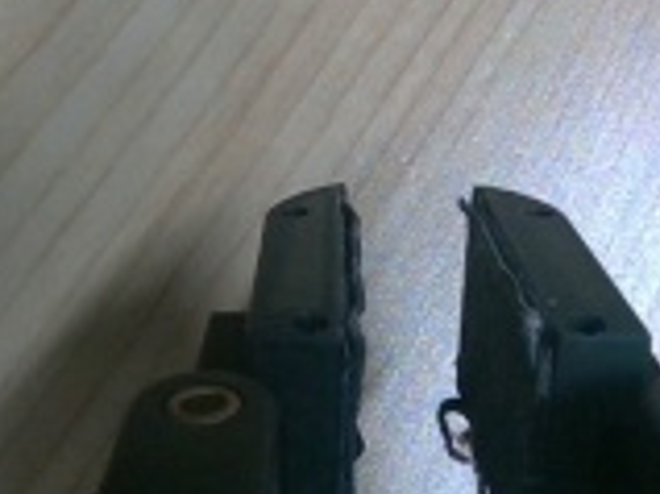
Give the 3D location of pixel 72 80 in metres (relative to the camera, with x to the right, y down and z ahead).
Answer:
(-0.037, -0.024, 0.130)

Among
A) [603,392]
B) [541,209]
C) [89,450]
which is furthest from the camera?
[89,450]

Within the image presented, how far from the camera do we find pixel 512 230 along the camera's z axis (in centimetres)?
9.1

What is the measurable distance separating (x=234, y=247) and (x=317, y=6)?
3.9cm

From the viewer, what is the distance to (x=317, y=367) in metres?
0.077

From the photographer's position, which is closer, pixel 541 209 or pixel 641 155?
pixel 541 209

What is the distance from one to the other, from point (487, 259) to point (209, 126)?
0.056m

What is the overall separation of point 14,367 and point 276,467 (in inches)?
2.71

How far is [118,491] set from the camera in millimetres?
63

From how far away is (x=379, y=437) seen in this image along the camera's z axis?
129 mm

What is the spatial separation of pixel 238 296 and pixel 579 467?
0.063m

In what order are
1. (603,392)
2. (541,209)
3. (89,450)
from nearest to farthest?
1. (603,392)
2. (541,209)
3. (89,450)

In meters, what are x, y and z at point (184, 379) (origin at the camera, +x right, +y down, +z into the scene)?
(-0.012, 0.011, 0.076)

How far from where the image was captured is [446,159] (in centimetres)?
13.7

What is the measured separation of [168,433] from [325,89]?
3.06 inches

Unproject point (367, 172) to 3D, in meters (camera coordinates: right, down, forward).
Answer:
(0.006, -0.011, 0.135)

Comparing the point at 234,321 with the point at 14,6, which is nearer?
the point at 234,321

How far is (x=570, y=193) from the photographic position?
0.139 meters

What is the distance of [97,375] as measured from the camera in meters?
0.125

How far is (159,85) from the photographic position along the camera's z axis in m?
0.132

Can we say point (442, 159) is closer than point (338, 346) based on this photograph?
No

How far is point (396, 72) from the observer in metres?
0.138
